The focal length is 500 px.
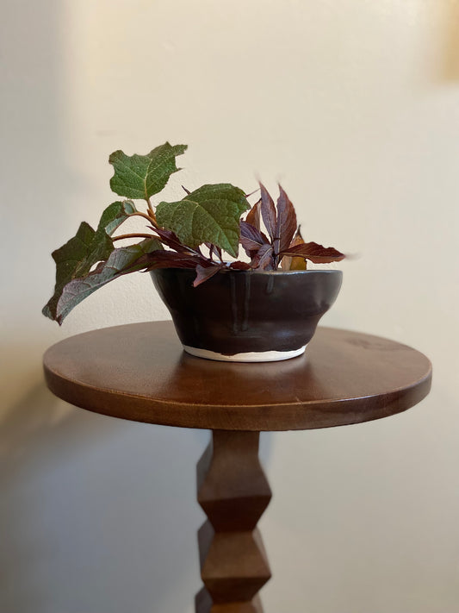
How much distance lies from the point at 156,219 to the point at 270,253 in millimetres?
140

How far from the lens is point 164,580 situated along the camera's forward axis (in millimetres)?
1040

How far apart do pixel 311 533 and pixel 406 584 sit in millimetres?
248

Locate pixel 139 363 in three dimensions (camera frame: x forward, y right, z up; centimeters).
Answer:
(56, -10, -6)

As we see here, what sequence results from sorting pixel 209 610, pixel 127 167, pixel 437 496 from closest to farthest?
1. pixel 127 167
2. pixel 209 610
3. pixel 437 496

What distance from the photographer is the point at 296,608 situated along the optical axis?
1085mm

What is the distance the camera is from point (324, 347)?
0.68 m

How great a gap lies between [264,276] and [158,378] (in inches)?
5.9

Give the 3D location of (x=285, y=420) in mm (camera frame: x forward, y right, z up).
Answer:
(424, 47, -96)

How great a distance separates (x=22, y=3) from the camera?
874 millimetres

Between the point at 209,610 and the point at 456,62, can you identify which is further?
the point at 456,62

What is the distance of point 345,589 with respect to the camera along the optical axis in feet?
3.56

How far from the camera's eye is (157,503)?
102cm

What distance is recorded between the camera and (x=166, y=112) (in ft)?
3.03

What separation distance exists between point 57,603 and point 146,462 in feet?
1.11

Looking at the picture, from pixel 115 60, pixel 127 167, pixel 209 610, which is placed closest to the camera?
pixel 127 167

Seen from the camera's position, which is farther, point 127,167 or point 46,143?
point 46,143

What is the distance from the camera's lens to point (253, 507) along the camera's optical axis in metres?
0.62

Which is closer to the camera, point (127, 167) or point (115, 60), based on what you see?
point (127, 167)

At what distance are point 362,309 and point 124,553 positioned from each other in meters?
0.68

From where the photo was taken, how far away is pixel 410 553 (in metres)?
1.08

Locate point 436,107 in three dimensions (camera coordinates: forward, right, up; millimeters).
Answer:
(965, 396, 381)

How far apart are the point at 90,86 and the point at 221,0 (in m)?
0.28
